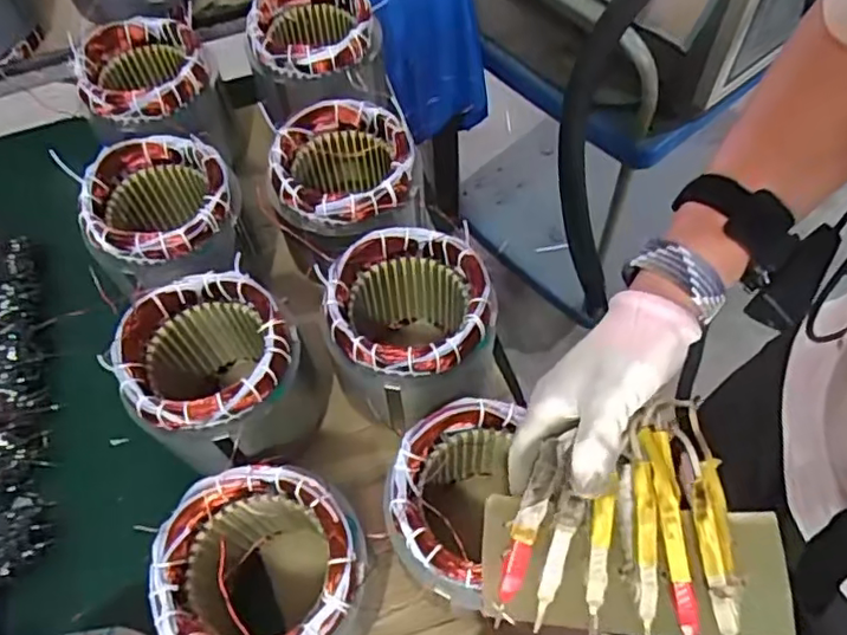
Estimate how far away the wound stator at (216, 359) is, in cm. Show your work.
Endpoints: (139, 296), (301, 450)
True span ≈ 20.5 cm
Apparent span = √((301 − 139)² + (450 − 296)²) = 224 px
Focal length ≈ 670 px
Depth = focal length × true span / apparent span = 670 × 20.5 / 224 = 61.3 cm
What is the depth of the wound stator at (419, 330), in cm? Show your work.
Endpoints: (374, 230), (425, 416)
True span ≈ 18.3 cm
Apparent span = √((425 − 374)² + (416 − 230)²) = 193 px
Depth = focal length × true span / apparent span = 670 × 18.3 / 193 = 63.5 cm
